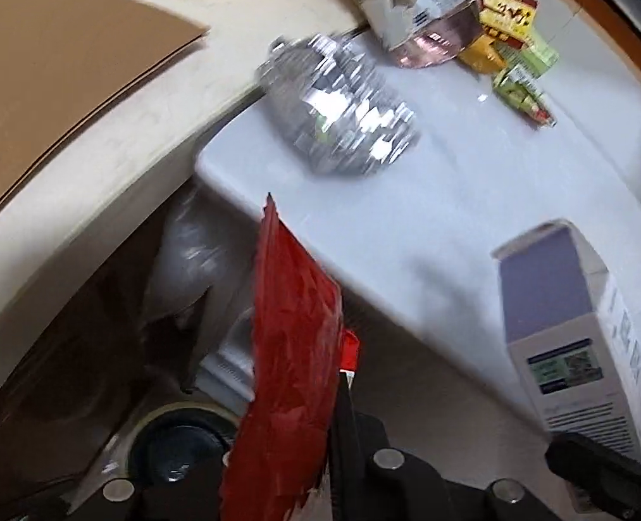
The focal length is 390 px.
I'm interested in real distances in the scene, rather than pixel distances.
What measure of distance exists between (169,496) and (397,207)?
17.8 cm

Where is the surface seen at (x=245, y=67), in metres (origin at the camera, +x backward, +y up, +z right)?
(-0.208, 0.115, -0.044)

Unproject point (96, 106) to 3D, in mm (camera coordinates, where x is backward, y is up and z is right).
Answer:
(-149, 73, -103)

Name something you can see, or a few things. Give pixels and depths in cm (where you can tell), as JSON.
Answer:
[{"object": "crumpled foil ball", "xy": [338, 115], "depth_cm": 19.0}, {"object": "red foil wrapper", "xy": [290, 387]}, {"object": "white table", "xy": [484, 185], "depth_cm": 25.4}, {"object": "torn white carton", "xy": [408, 7], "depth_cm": 23.1}]

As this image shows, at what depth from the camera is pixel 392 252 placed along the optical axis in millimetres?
190

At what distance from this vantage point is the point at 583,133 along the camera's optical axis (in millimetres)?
437

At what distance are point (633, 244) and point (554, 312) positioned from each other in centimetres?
39.2

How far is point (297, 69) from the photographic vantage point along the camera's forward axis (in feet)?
0.603

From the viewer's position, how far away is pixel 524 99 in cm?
33.8

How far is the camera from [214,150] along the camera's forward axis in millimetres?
178

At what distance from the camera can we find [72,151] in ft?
0.466

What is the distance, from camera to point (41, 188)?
129 millimetres

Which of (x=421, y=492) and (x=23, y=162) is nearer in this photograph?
(x=421, y=492)

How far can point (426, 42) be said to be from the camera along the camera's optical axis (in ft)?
0.920

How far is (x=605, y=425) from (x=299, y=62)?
21.3 cm

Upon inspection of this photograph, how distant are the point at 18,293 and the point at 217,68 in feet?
0.524

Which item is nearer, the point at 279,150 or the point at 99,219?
the point at 99,219

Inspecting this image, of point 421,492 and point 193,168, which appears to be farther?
point 193,168
